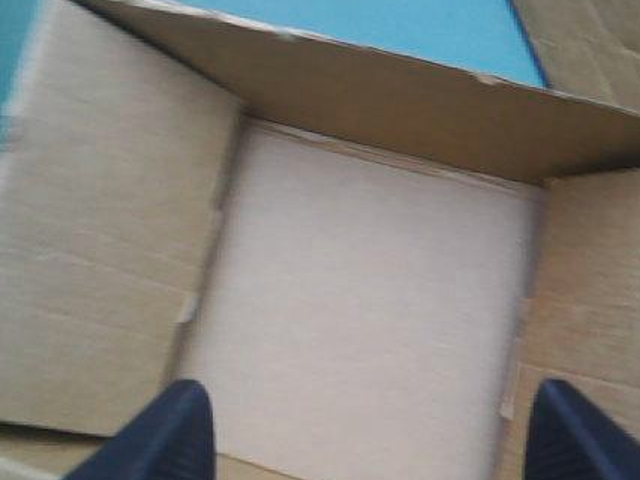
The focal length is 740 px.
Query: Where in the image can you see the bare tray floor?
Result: (360, 258)
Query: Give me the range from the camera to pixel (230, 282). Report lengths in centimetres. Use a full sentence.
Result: Relative to the camera, pixel (230, 282) sits at a depth of 38.4 centimeters.
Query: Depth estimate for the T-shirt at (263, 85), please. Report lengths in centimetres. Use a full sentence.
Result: I can't find the T-shirt in this picture.
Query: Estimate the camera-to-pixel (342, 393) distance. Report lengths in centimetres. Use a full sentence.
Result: Relative to the camera, pixel (342, 393) sits at a depth of 36.6 centimeters.
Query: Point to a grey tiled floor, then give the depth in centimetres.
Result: I don't see the grey tiled floor anywhere in the frame.
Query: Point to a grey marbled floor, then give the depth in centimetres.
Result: I don't see any grey marbled floor in this image.
